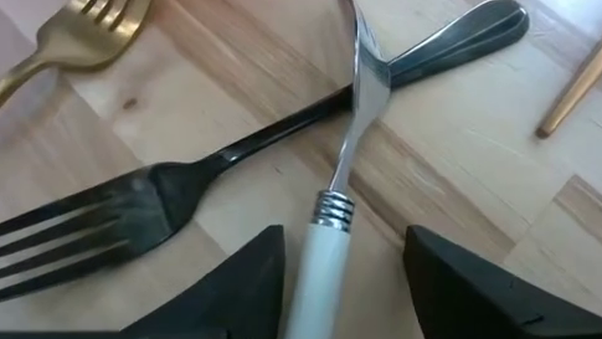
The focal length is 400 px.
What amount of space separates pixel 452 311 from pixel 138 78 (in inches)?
4.59

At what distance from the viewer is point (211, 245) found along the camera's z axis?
0.117 metres

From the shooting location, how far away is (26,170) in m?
0.128

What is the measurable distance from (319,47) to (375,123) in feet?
0.106

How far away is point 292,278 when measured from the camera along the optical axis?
11.2 cm

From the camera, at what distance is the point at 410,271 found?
0.098m

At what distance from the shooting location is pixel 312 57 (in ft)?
0.434

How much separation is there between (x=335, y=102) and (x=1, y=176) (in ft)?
0.350

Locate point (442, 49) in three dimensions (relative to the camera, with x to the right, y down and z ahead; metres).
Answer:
(0.045, -0.038, 0.127)

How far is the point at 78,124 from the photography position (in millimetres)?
132

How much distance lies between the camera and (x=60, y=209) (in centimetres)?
11.8

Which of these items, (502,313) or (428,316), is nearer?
(502,313)

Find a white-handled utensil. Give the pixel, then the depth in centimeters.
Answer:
(320, 268), 9.7 centimeters

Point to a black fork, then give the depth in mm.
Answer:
[107, 225], 116 mm

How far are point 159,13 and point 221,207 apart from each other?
7.3 cm

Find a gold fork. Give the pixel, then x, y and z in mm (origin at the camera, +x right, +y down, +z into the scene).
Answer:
[82,26], at (-73, -48, 138)

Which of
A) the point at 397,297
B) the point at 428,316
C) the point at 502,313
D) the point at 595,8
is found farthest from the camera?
the point at 595,8

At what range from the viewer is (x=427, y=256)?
8.6 cm

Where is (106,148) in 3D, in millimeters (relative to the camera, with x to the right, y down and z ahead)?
(-61, -7, 129)
